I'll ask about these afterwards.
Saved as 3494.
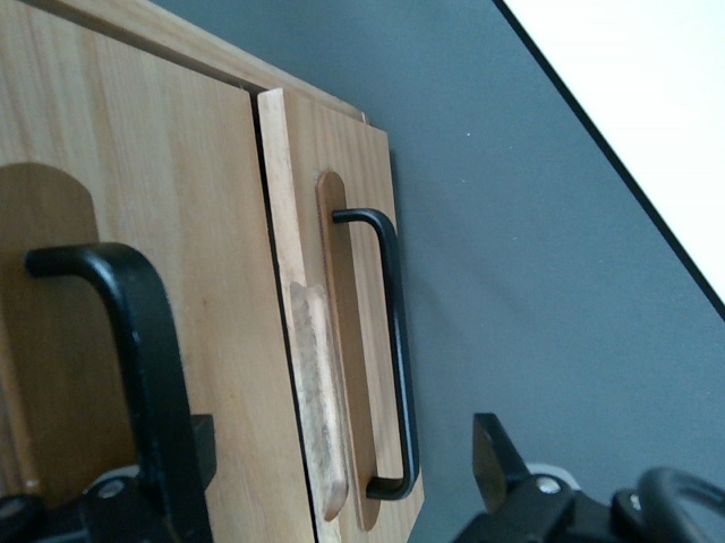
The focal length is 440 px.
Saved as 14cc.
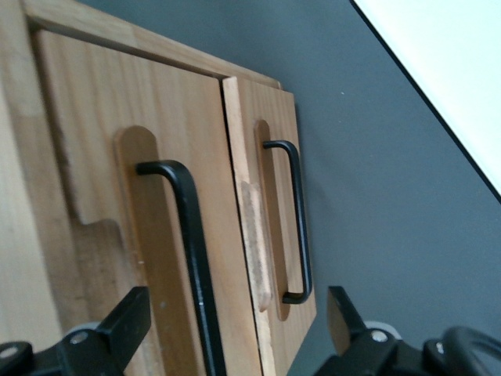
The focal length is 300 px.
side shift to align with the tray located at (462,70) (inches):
right 9.1
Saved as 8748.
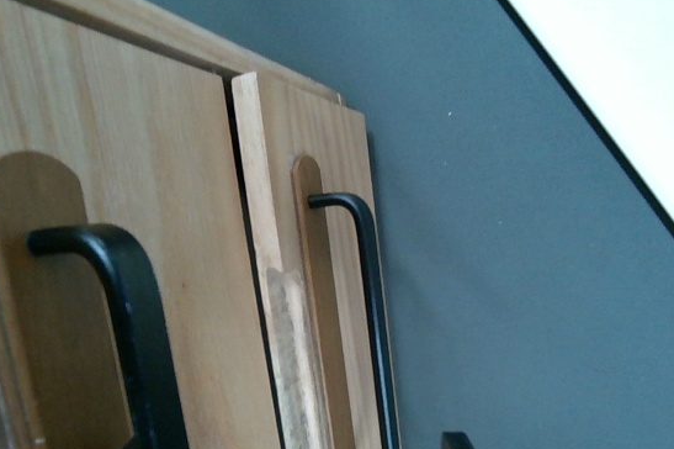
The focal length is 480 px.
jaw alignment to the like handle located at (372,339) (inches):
right 1.3, up 0.3
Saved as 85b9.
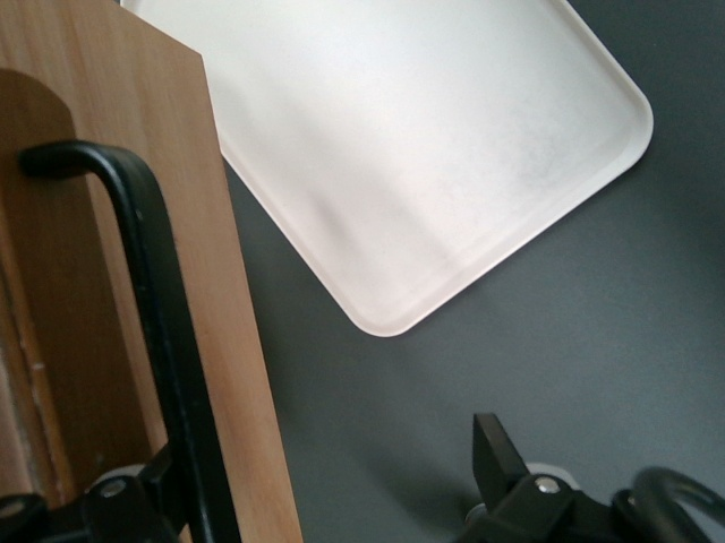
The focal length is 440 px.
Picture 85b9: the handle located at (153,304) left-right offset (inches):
left 1.7
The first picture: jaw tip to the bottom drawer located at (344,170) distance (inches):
6.1
